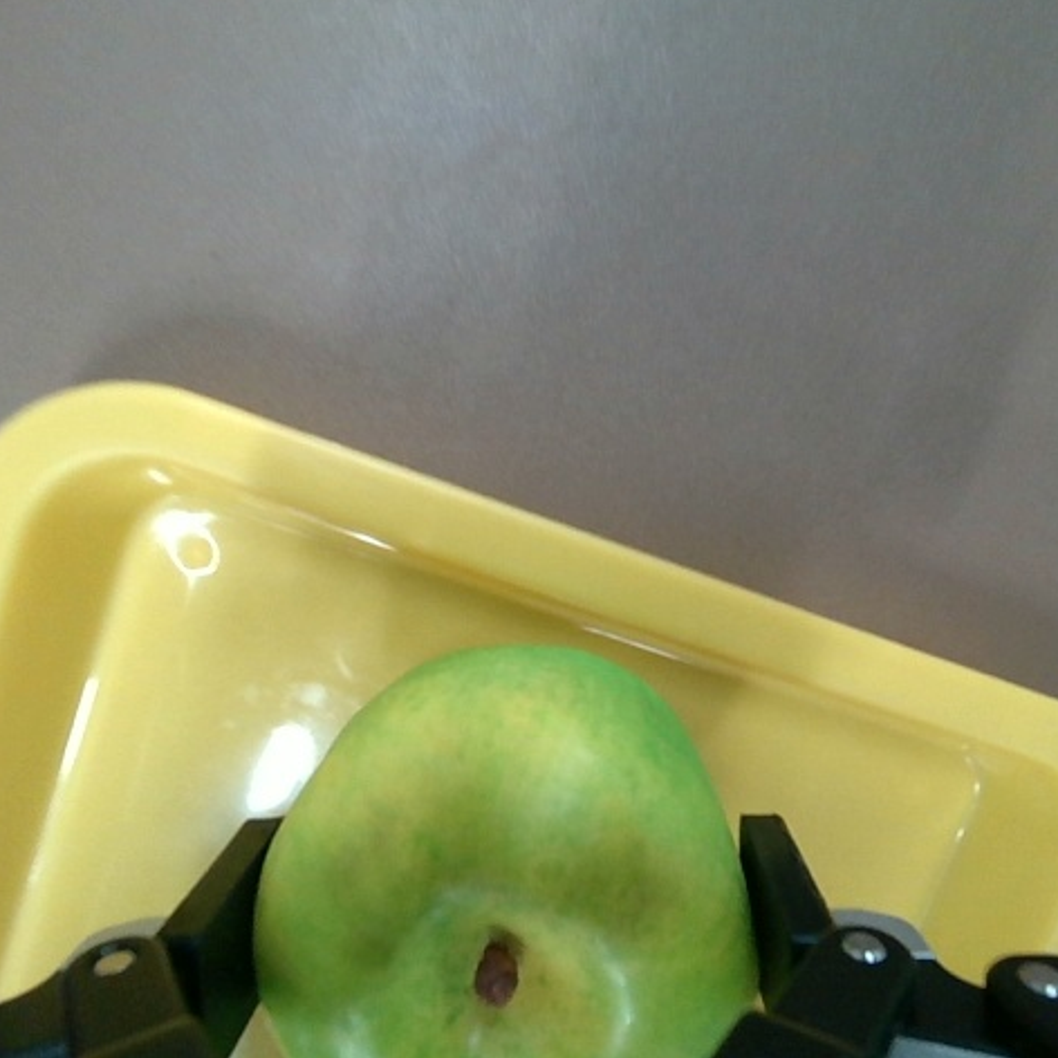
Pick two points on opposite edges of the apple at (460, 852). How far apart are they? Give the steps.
Physical span ≈ 7.3 cm
Edge pixels: (267, 852), (738, 852)
Span in the image = 738 - 267 = 471 px
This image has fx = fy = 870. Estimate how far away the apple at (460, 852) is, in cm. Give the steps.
Distance from the camera = focal length * physical span / span in the image = 870 * 7.3 / 471 = 13.5 cm
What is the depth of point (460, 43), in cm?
18.3
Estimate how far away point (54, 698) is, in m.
0.189
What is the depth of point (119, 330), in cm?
18.7
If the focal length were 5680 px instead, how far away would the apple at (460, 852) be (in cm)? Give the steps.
Distance from the camera = focal length * physical span / span in the image = 5680 * 7.3 / 471 = 88.0 cm
